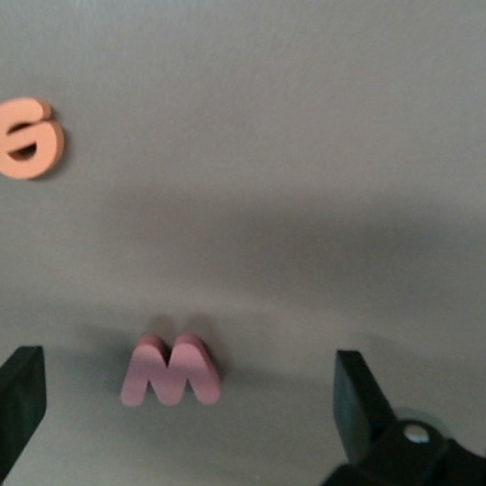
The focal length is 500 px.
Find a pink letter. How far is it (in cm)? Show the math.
Position in the image: (190, 365)
Endpoints: (128, 371), (215, 368)
Apparent size = √((215 - 128)² + (371 - 368)²) = 87 px
Physical size ≈ 3.1 cm
Depth = focal length · physical size / apparent size = 500 · 3.1 / 87 = 17.8 cm
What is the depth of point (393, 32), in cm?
15.9
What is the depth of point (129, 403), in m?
0.178
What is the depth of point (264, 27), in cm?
16.0
